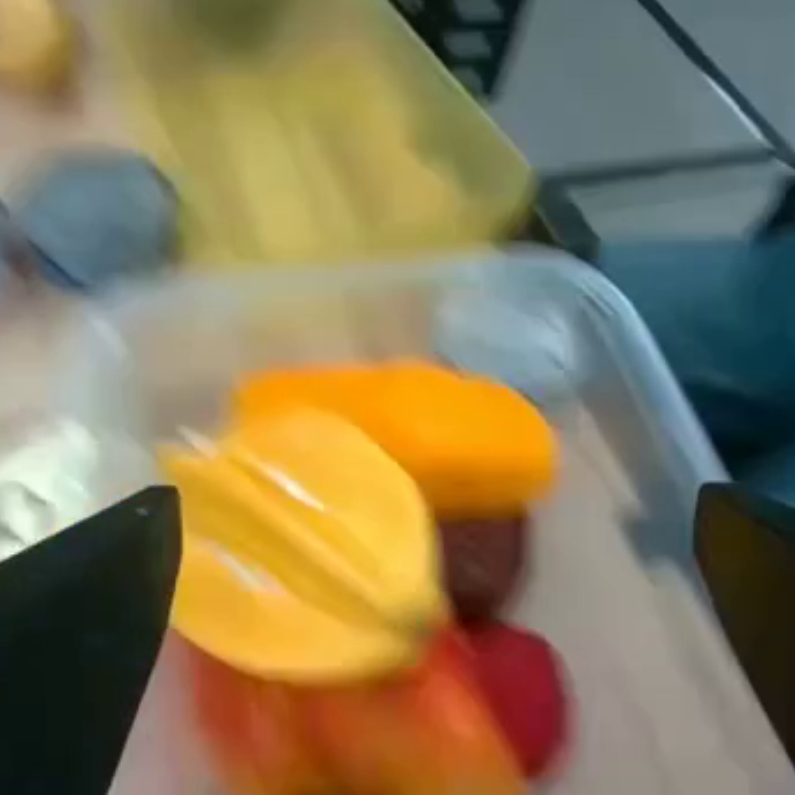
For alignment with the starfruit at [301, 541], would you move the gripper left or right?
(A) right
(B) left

(B)

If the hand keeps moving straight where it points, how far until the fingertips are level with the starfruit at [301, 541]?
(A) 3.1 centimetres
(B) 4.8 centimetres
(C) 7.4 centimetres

(C)

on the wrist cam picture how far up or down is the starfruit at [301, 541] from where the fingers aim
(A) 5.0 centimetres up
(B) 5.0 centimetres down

(B)

